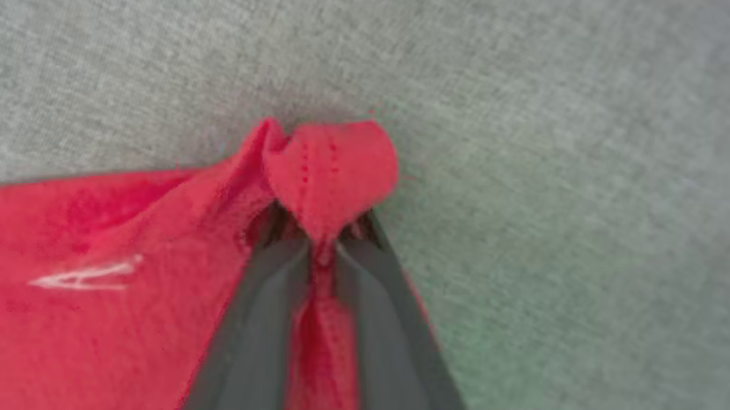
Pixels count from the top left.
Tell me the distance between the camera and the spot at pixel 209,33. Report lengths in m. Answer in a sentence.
The distance from the camera to the spot at pixel 209,33 comes out to 0.07 m.
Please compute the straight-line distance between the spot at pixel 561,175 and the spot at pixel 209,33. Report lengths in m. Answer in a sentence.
The straight-line distance between the spot at pixel 561,175 and the spot at pixel 209,33 is 0.07 m.
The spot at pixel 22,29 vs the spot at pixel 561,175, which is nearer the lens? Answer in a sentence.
Looking at the spot at pixel 22,29 and the spot at pixel 561,175, what sits nearer the lens is the spot at pixel 22,29.
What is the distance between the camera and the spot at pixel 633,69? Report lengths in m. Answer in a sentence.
The camera is separated from the spot at pixel 633,69 by 0.08 m.
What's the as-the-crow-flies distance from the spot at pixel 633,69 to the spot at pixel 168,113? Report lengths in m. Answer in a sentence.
The straight-line distance between the spot at pixel 633,69 and the spot at pixel 168,113 is 0.08 m.
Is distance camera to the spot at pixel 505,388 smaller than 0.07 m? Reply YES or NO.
NO.
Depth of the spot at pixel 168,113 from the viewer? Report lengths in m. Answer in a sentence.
Measured from the camera, the spot at pixel 168,113 is 0.07 m away.
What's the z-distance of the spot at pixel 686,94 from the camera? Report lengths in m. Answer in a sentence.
The range from the camera to the spot at pixel 686,94 is 0.08 m.
